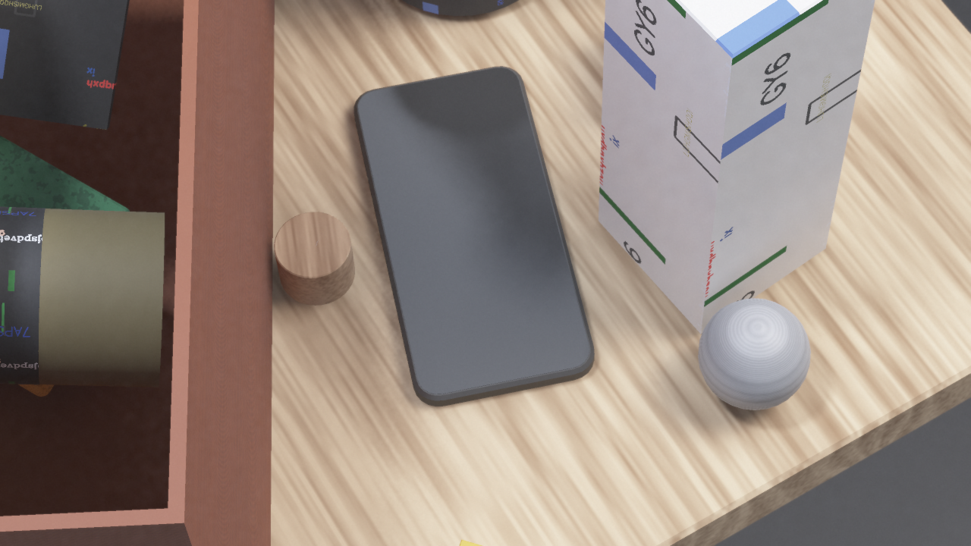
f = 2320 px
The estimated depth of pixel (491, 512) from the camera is 88.0 centimetres.
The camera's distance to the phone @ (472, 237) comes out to 93.1 centimetres.
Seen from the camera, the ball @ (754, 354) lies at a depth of 86.5 centimetres.
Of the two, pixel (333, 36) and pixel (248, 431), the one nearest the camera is pixel (248, 431).
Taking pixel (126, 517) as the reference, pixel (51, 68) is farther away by 17.8 centimetres.
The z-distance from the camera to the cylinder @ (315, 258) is 91.1 centimetres.
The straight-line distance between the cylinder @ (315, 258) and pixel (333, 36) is 12.6 centimetres.
